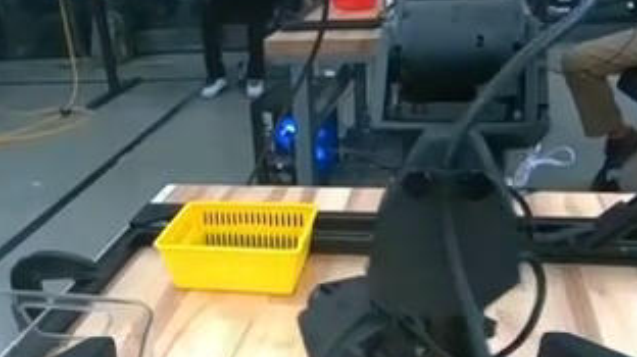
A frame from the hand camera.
Input: Need the farther of the surface at (219, 166) and the surface at (129, 17) from the camera.
Output: The surface at (129, 17), I'd say.
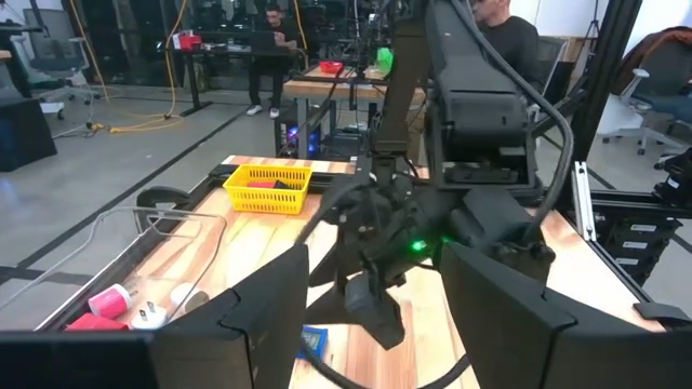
Input: Need the farther of the surface at (377, 333) and the surface at (128, 116) from the camera.
Output: The surface at (128, 116), I'd say.
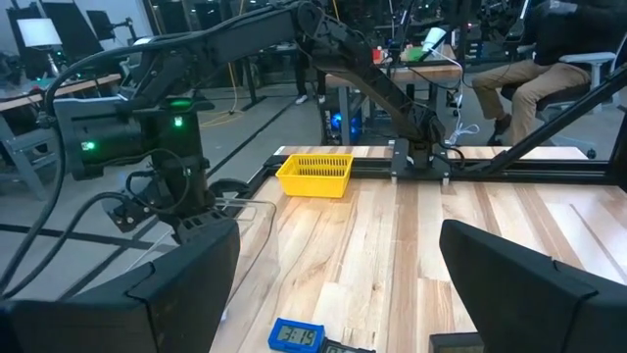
Input: Need the farther of the surface at (325, 196) and the surface at (29, 326) from the camera.
Output: The surface at (325, 196), I'd say.
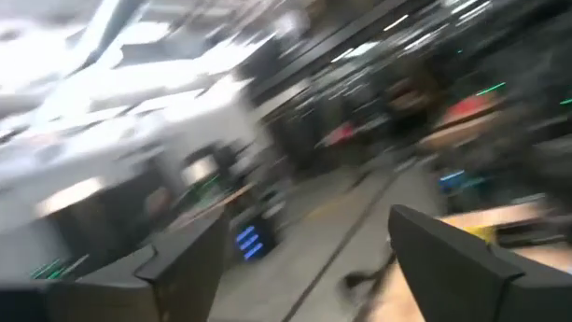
Input: Need the farther of the surface at (110, 114) and the surface at (274, 108) from the camera.
Output: The surface at (274, 108), I'd say.
